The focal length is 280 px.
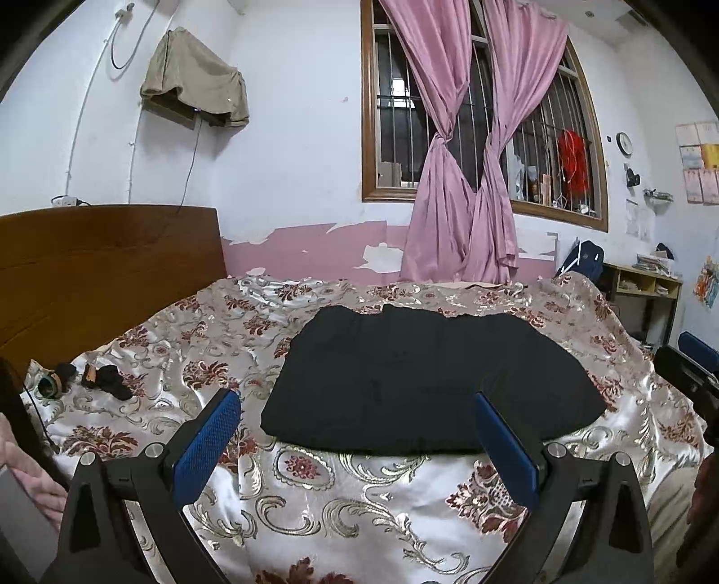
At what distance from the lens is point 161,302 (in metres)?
0.970

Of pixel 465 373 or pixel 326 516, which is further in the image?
pixel 465 373

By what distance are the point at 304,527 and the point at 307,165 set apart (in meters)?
1.597

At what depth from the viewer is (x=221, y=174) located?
1.413 m

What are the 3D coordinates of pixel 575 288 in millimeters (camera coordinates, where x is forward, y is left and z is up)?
(1120, -1166, 131)

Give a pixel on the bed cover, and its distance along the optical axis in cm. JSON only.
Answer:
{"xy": [360, 508], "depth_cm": 26.6}

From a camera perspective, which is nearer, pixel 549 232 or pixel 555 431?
pixel 555 431

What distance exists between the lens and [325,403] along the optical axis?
327mm

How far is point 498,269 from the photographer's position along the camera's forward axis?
4.584ft

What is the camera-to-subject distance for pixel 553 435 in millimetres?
308

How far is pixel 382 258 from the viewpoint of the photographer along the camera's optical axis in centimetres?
151.8

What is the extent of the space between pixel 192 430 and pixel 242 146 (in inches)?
69.90

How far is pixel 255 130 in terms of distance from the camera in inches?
52.31

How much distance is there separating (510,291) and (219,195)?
5.830 feet

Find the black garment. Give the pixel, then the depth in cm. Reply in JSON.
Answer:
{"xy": [423, 382], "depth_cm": 34.4}

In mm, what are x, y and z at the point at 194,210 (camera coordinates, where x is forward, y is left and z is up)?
(1213, 846, 543)

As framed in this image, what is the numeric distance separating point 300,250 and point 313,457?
4.474ft

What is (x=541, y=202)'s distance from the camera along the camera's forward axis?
4.420 ft

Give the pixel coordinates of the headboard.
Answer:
(113,269)

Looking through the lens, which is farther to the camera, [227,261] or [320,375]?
[227,261]
